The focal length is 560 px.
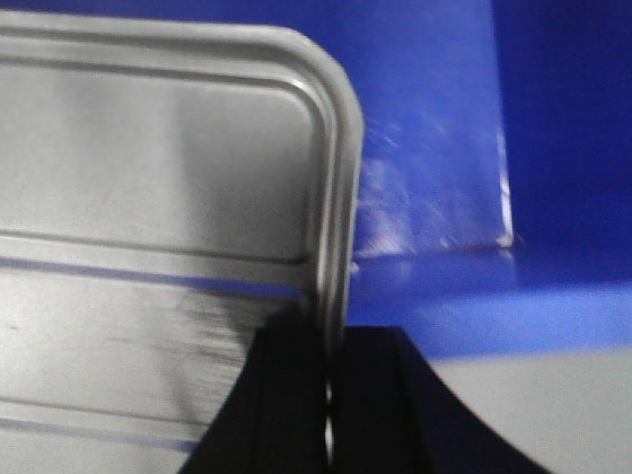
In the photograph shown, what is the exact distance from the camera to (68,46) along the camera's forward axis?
109 mm

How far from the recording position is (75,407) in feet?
0.43

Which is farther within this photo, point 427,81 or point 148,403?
point 427,81

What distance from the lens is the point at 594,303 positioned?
0.491 feet

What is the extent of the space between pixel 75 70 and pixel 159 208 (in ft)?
0.10

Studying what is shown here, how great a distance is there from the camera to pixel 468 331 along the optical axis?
0.15 metres

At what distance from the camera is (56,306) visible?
0.13 m

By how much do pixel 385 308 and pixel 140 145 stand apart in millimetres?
86

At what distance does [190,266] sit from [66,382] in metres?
0.04

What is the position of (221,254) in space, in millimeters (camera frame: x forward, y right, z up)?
(119, -20, -4)

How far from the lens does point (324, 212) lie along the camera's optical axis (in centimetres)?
11.2

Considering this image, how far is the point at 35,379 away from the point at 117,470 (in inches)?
1.87

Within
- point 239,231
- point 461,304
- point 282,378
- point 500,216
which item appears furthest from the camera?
point 500,216

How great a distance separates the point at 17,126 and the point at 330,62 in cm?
6.7

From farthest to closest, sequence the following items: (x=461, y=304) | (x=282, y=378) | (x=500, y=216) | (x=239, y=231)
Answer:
(x=500, y=216) > (x=461, y=304) > (x=239, y=231) > (x=282, y=378)

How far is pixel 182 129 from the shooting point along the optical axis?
11.5 centimetres

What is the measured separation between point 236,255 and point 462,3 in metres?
0.27

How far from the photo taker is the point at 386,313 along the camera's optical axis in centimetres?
16.5

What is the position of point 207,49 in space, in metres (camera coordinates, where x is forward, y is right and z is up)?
(0.106, -0.021, 0.036)

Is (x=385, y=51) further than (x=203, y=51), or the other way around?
(x=385, y=51)

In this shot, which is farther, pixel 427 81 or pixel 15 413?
pixel 427 81

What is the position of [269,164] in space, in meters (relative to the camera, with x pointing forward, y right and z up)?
(0.113, -0.009, 0.015)

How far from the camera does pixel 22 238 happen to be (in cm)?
12.3
